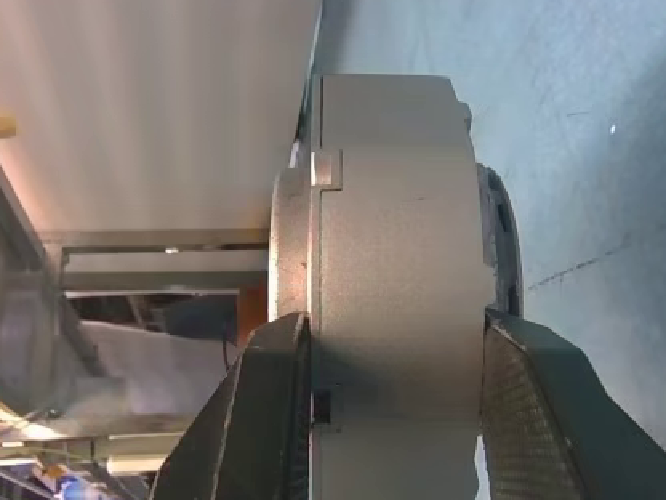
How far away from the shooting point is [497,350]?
8.6 cm

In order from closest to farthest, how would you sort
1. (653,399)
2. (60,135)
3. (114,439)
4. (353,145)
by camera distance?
1. (353,145)
2. (653,399)
3. (60,135)
4. (114,439)

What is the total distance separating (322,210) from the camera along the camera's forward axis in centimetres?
9.5

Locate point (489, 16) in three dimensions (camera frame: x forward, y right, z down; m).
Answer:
(0.271, 0.066, -0.099)

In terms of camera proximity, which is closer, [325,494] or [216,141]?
[325,494]

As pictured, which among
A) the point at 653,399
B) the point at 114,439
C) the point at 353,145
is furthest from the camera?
the point at 114,439

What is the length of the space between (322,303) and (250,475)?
31 mm

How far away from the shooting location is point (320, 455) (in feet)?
0.308

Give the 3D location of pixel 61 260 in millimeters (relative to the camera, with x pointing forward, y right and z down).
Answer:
(957, -417, 16)

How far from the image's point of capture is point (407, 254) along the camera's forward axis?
9.2 cm

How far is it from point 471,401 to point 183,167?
2.936ft

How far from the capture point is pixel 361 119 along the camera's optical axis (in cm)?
10.4

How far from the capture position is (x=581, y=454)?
6.5cm

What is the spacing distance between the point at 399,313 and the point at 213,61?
79.0 centimetres

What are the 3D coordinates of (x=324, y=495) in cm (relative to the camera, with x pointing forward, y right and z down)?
(9.6, -0.1, 3.8)

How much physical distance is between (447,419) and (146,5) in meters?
0.747

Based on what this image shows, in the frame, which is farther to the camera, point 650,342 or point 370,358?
point 650,342

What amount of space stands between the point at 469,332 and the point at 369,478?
2.7 centimetres

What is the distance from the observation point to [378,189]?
9.6cm

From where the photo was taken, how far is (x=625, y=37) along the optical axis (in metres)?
0.178

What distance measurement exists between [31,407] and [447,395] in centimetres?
88.4

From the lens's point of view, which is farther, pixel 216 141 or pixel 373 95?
pixel 216 141

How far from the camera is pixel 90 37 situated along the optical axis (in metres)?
0.745
